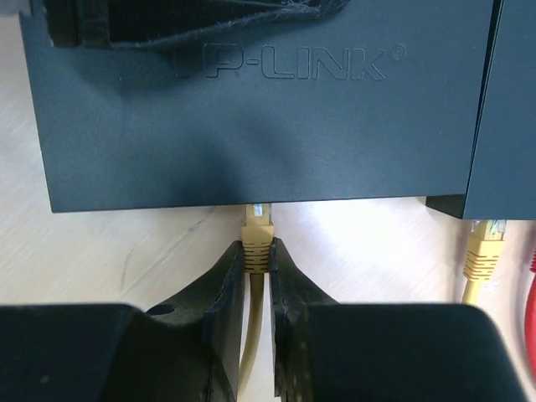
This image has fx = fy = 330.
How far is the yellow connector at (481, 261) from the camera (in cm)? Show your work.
Actual size: about 1.4 cm
Opposite edges: (466, 259), (496, 263)
Size in pixels = sqrt((496 - 466)^2 + (263 - 259)^2) = 30 px
Distance = focal length * actual size / size in pixels = 330 * 1.4 / 30 = 15.4 cm
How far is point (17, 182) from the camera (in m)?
0.13
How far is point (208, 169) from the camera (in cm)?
11.2
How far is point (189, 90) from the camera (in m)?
0.10
